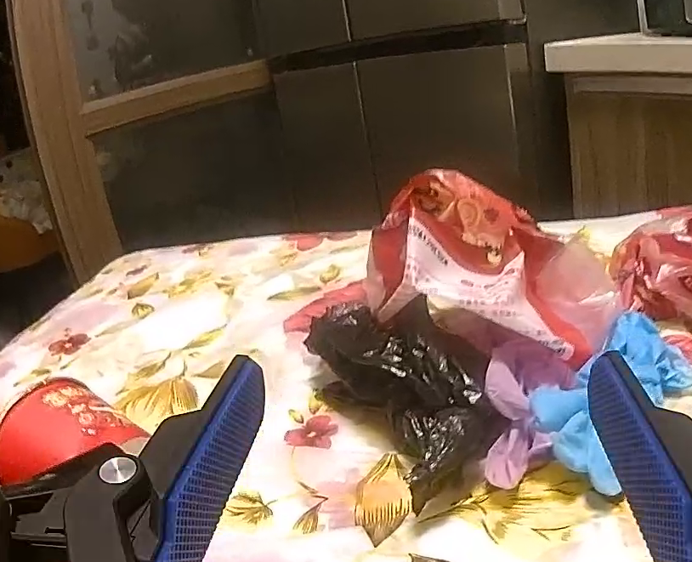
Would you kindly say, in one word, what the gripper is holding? Nothing
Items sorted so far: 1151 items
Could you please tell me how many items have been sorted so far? 1151 items
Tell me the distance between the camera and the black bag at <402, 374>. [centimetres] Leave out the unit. 23.7
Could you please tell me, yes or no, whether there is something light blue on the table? Yes, there is.
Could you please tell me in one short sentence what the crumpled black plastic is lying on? The crumpled black plastic is lying on a floral tablecloth.
